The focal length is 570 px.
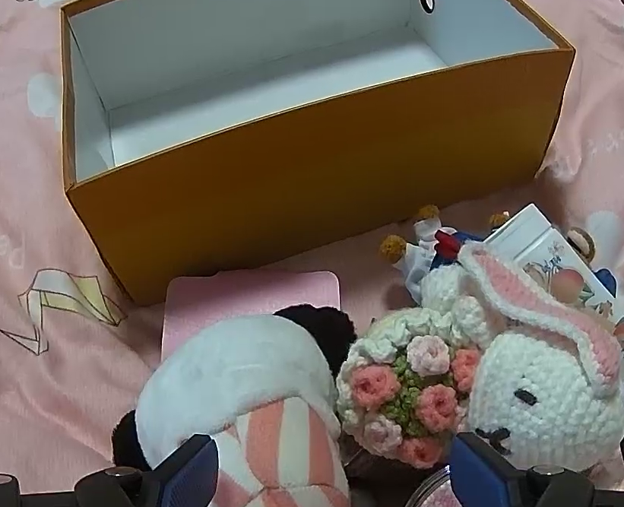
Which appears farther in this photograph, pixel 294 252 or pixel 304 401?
pixel 294 252

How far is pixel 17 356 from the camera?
0.966 feet

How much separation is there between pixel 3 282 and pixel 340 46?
0.341 m

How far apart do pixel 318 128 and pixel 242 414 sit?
6.24 inches

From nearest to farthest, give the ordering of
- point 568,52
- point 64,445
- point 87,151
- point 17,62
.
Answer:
1. point 64,445
2. point 568,52
3. point 87,151
4. point 17,62

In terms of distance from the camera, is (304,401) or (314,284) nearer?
(304,401)

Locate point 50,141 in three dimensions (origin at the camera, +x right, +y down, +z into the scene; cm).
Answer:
(-20.1, -9.0, 40.2)

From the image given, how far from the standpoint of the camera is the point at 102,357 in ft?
1.019

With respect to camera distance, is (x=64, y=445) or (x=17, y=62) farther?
(x=17, y=62)

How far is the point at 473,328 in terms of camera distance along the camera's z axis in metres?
0.208

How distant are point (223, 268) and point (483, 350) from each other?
18.3cm

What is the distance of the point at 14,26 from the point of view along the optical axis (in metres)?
0.620

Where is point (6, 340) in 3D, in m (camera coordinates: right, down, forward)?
(-0.180, 0.047, 0.297)

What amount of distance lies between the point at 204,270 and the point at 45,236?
0.391 ft

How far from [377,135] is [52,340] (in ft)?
0.731

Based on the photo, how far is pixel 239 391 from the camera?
0.188 m

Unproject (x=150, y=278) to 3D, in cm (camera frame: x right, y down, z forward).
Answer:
(-9.6, 1.4, 32.8)

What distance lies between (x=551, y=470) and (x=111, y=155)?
38.4 cm

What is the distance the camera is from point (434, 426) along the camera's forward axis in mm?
200

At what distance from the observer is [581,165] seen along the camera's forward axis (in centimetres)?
35.7

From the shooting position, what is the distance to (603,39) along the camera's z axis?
17.04 inches

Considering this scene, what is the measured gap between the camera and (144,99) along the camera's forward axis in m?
0.470

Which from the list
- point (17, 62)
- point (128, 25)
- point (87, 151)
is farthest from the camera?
point (17, 62)
